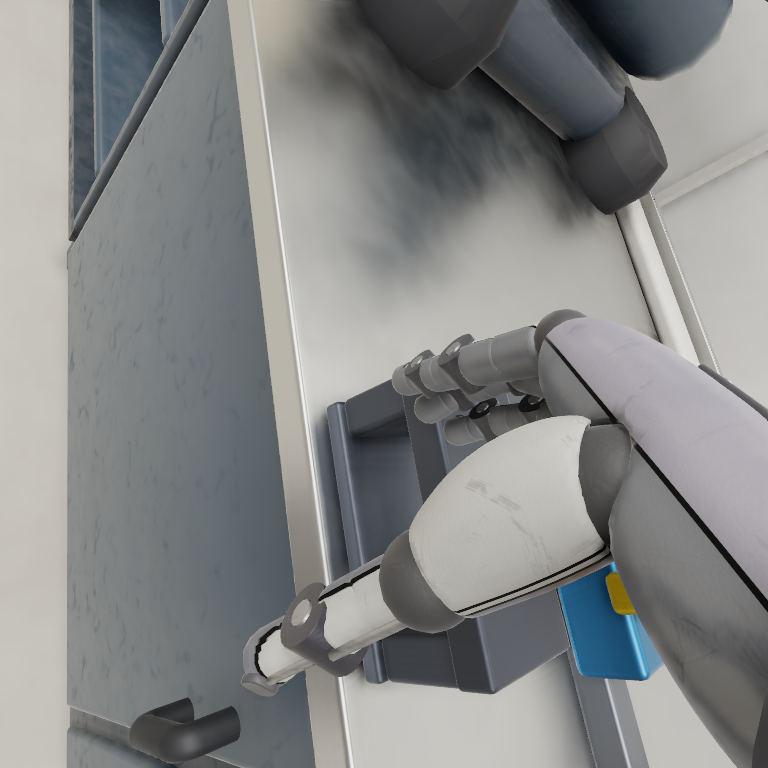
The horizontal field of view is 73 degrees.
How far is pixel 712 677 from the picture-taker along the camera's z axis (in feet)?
0.181

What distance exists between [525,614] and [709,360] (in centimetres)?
76.4

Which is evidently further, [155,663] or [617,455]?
[155,663]

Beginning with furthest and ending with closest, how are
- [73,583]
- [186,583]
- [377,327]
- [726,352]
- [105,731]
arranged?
1. [726,352]
2. [73,583]
3. [105,731]
4. [186,583]
5. [377,327]

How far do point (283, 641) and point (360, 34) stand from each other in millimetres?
518

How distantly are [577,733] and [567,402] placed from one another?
1.213 ft

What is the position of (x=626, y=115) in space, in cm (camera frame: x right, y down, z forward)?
(35.0, -38.7, 74.0)

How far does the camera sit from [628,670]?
0.306 meters

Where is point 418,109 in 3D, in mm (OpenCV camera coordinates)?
(34, -267, 499)

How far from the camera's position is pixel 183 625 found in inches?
20.35

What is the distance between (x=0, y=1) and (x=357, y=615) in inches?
67.24

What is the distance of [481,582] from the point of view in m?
0.082

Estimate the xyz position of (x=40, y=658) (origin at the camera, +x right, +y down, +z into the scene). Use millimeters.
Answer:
(-584, 467, 872)

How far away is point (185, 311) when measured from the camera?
0.573 metres

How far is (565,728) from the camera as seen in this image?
1.145 ft

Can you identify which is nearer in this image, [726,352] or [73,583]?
[73,583]

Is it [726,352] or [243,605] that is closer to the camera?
[243,605]

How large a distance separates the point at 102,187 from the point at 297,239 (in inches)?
31.65

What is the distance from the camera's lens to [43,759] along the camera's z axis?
0.834 meters

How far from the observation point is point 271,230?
32.2cm

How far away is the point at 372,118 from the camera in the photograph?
43.4 cm

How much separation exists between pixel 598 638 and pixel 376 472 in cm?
17.9

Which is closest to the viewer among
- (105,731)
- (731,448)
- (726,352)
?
(731,448)
